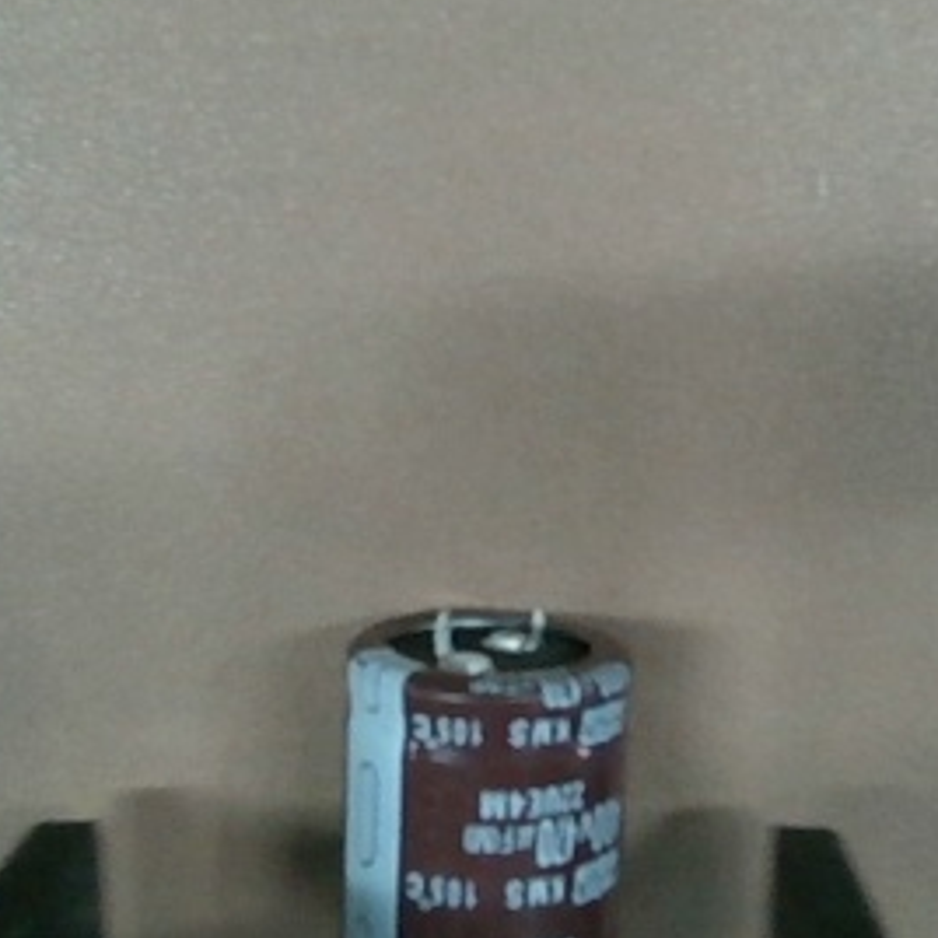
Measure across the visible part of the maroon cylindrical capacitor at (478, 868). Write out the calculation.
Physical span ≈ 2.8 cm
Endpoints: (346, 865), (622, 872)
Apparent span = √((622 - 346)² + (872 - 865)²) = 276 px
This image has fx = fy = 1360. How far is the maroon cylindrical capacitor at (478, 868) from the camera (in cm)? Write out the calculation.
Depth = focal length × physical span / apparent span = 1360 × 2.8 / 276 = 13.8 cm
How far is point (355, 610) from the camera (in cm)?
15.7
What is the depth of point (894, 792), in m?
0.159
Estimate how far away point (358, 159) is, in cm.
15.2
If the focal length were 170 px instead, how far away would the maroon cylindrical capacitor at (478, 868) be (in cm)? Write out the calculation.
Depth = focal length × physical span / apparent span = 170 × 2.8 / 276 = 1.7 cm
